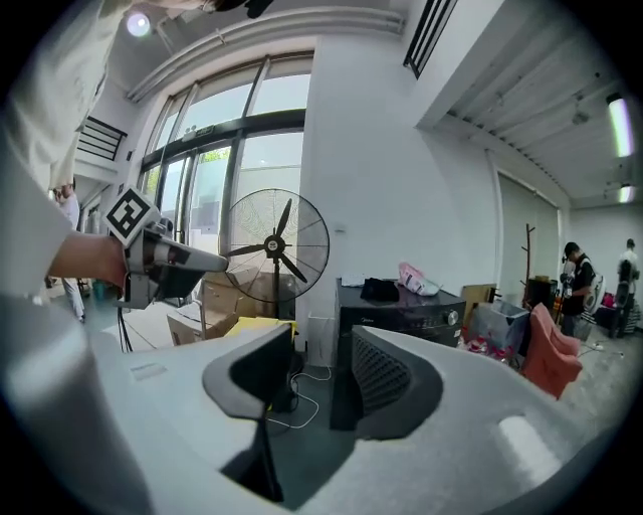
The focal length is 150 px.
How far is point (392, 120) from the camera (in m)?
1.153
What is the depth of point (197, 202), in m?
1.648
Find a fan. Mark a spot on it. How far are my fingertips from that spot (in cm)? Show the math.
Where the fingertips would meet: at (312, 325), depth ≈ 10.7 cm
Fan: at (277, 234), depth ≈ 98.8 cm
Forward = object depth - fingertip depth = 98.8 - 10.7 = 88.1 cm
Right of the fingertips ≈ -28.6 cm
Down from the fingertips ≈ -17.9 cm
Total distance = √(forward² + right² + down²) = √(88.1² + (-28.6)² + (-17.9)²) = 94.3 cm
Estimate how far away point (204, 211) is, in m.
1.643
